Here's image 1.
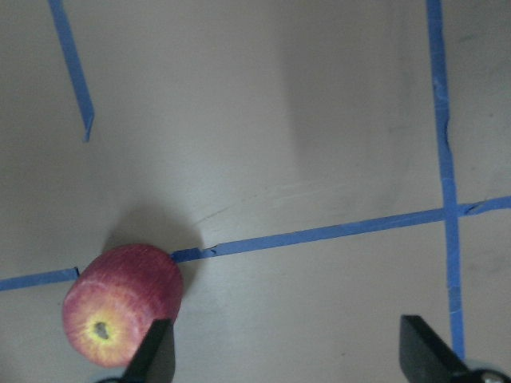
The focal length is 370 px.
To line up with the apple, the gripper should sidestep left.
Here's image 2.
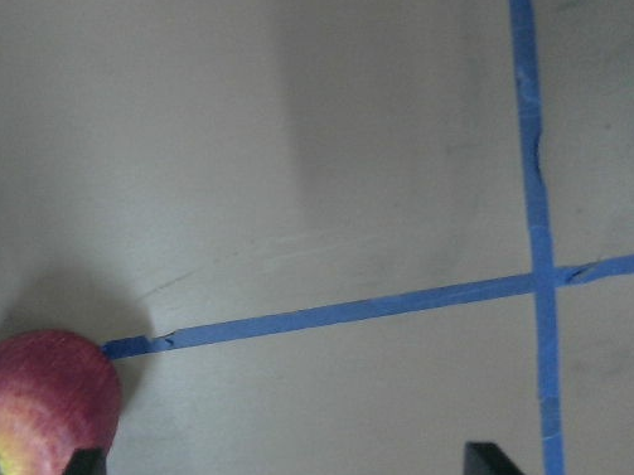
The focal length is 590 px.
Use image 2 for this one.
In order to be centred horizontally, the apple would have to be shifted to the right.
